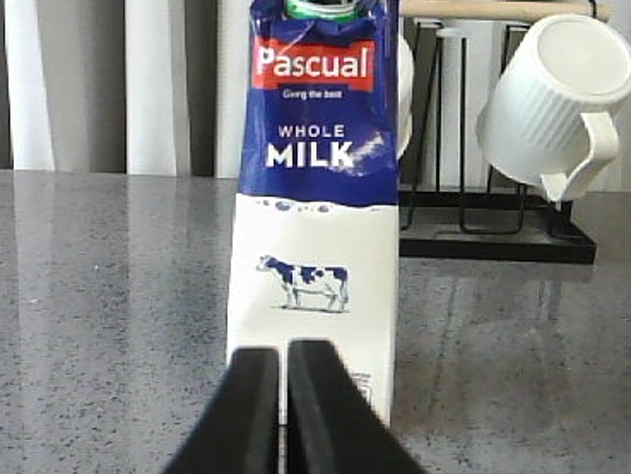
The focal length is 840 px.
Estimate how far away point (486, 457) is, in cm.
36.0
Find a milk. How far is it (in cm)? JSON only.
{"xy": [315, 202], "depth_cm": 33.4}
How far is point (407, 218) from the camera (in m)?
0.651
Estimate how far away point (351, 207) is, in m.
0.336
